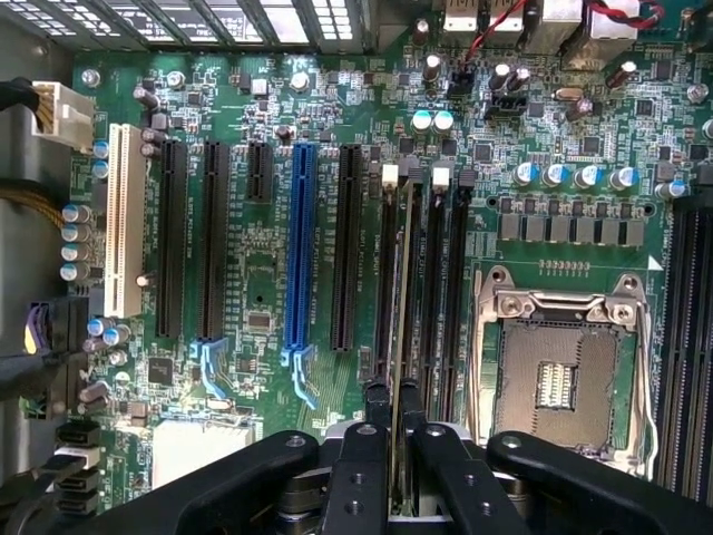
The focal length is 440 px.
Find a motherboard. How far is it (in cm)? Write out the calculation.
Pixel: (308, 227)
Opposite edges: (62, 273), (672, 238)
Apparent size = √((672 − 62)² + (273 − 238)²) = 611 px
True size ≈ 27.2 cm
Distance = focal length × true size / apparent size = 440 × 27.2 / 611 = 19.6 cm
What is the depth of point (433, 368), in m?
0.194
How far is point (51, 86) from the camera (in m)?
0.180
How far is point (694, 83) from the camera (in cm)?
18.3
